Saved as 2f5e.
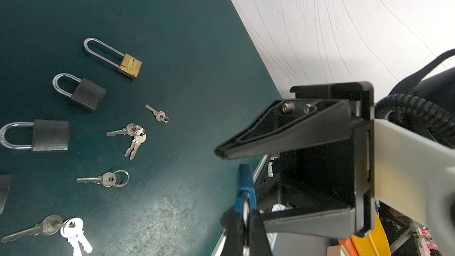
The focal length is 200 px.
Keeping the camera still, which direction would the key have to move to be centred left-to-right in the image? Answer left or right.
right
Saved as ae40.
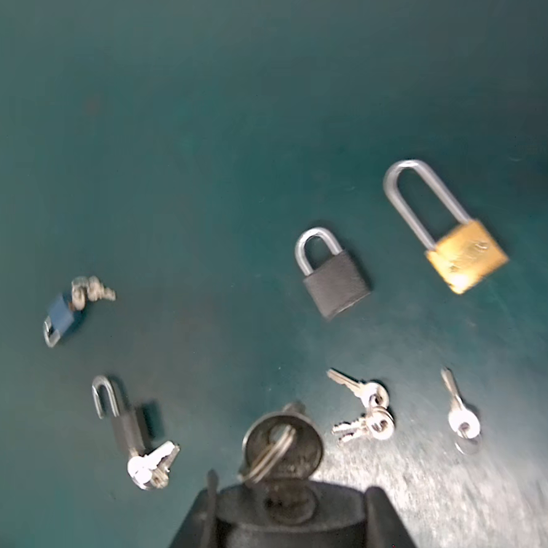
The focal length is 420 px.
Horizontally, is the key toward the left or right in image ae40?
right
